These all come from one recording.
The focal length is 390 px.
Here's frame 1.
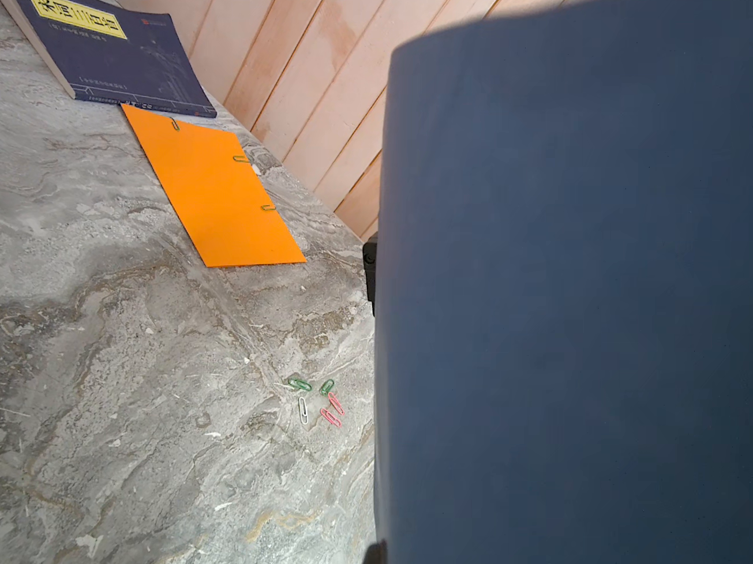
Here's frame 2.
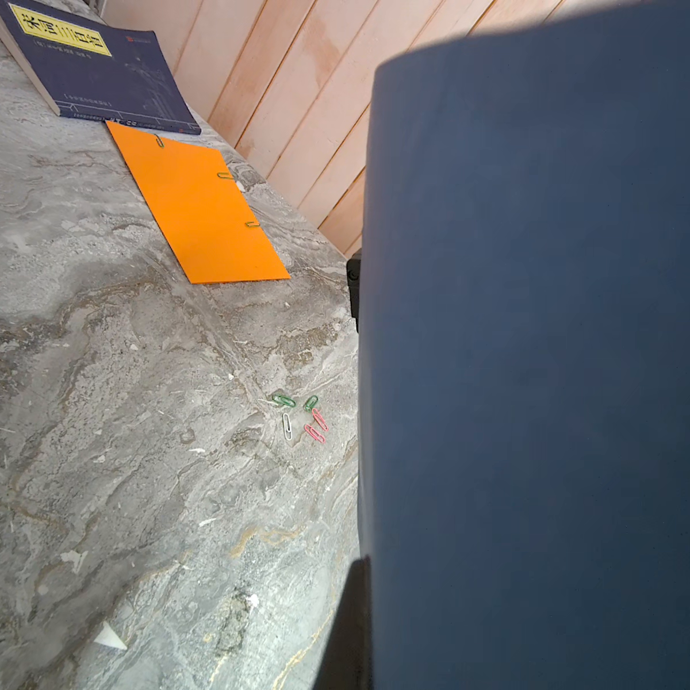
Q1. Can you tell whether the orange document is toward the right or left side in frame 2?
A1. Left

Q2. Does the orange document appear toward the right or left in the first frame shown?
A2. Left

